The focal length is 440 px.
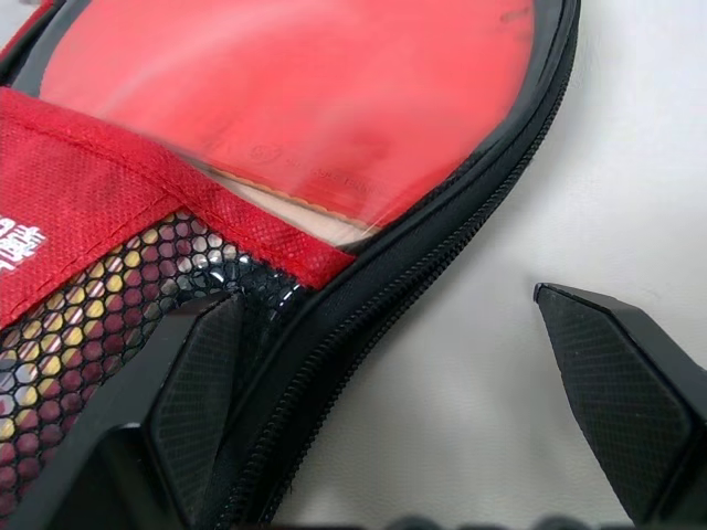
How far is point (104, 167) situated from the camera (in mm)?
104

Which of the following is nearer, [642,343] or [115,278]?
[642,343]

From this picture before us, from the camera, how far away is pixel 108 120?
0.398 ft

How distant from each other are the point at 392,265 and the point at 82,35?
14.0 cm

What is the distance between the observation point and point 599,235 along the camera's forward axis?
11.1 centimetres

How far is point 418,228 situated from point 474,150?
0.95 inches

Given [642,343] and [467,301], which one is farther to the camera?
[467,301]

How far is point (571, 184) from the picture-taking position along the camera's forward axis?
0.117 m

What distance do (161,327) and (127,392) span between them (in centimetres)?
1.5

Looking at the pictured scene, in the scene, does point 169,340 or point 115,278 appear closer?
point 169,340

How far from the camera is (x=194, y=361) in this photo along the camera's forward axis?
7.0 centimetres

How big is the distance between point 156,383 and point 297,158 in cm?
6.6

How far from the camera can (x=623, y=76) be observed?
12.8cm

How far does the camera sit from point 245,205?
0.330 feet

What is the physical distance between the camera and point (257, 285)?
0.310 feet

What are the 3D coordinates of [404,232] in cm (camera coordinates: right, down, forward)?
(1.3, -0.7, 9.5)

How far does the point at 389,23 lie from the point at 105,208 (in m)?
0.093

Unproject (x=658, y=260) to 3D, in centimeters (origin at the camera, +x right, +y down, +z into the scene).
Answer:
(7.7, -0.1, 10.6)

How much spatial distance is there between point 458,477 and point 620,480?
0.033 meters

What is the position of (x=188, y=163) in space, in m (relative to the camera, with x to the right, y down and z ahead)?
(-0.040, -0.025, 0.111)

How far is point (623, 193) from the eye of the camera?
0.114m
